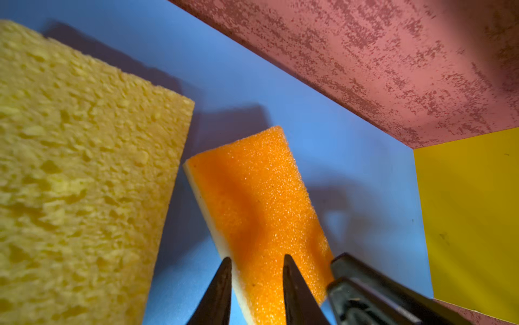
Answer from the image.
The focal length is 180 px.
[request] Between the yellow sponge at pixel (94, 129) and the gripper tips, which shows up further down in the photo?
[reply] The gripper tips.
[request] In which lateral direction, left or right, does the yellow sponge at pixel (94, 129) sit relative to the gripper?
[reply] Left.
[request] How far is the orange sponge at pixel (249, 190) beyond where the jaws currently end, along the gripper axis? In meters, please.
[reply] 0.028 meters.
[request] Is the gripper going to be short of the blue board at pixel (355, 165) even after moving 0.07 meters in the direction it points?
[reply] Yes.
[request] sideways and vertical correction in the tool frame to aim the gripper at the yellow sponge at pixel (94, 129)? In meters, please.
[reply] Left: 0.071 meters, up: 0.064 meters.
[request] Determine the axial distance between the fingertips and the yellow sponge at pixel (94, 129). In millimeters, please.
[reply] 15 millimeters.
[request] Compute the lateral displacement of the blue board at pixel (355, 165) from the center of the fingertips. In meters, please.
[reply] Right: 0.112 meters.
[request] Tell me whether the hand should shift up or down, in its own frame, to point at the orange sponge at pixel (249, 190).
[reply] Up.
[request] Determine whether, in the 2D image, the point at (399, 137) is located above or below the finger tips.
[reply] Above.
